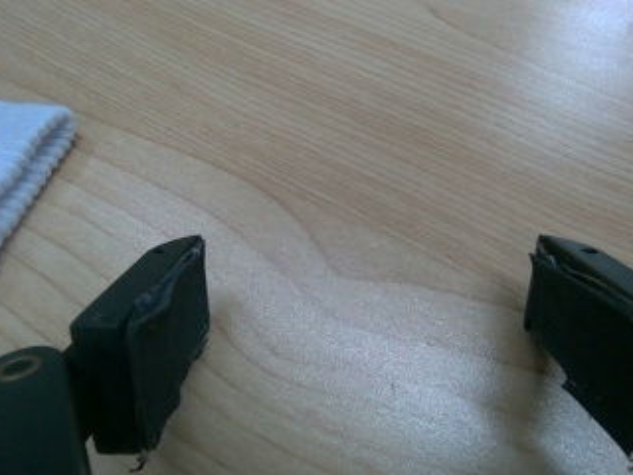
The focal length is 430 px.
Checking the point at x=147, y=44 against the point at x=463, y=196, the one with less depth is the point at x=463, y=196.
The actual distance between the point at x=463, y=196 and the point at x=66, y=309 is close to 4 inches.
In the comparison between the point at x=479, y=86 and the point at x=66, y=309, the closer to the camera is the point at x=66, y=309.
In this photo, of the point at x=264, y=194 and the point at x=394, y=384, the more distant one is the point at x=264, y=194.
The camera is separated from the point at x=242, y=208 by 5 inches.
